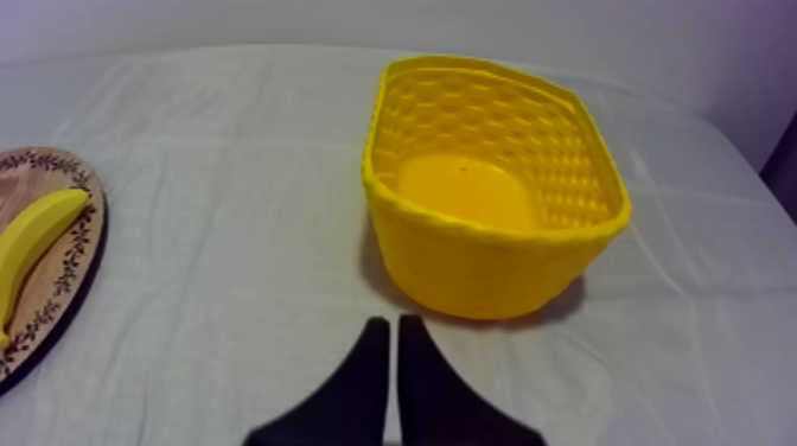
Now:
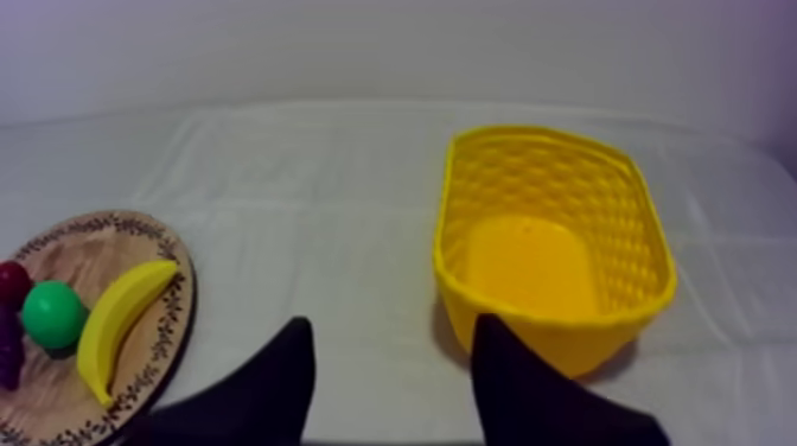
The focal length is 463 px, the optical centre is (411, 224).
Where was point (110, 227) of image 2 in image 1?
[26, 163]
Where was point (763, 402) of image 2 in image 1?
[721, 354]
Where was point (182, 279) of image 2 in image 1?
[92, 210]
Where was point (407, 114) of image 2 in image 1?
[340, 60]
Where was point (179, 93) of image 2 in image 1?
[109, 37]
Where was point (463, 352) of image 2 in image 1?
[394, 287]
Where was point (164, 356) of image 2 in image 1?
[66, 290]
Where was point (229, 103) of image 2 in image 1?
[159, 48]
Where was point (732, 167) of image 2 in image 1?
[675, 131]
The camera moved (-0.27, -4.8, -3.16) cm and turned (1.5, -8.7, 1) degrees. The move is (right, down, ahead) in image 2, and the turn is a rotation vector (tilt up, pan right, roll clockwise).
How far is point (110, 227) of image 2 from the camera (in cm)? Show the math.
In image 1: (26, 163)
Lens distortion: too large to triangulate
Estimated depth ≈ 43.4 cm
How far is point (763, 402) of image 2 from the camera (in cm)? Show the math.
In image 1: (721, 354)
Lens distortion: too large to triangulate
Estimated depth ≈ 31.5 cm
